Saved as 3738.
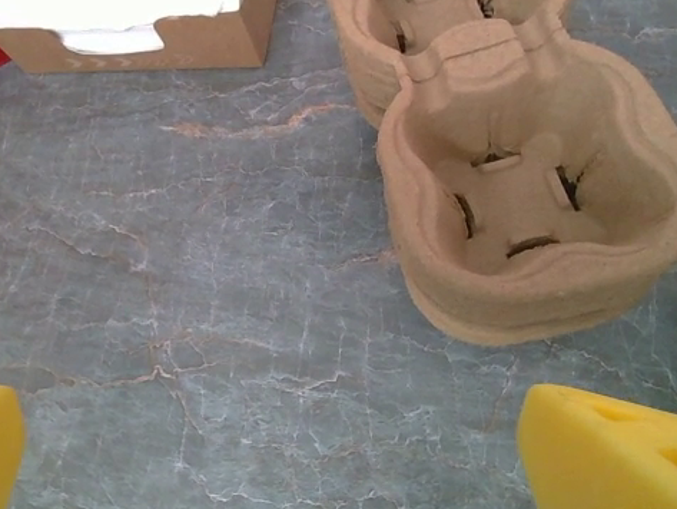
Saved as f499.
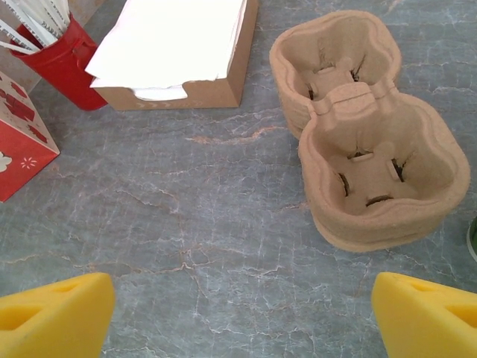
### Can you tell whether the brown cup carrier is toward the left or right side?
right

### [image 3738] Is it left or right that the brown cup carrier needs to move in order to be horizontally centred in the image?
left

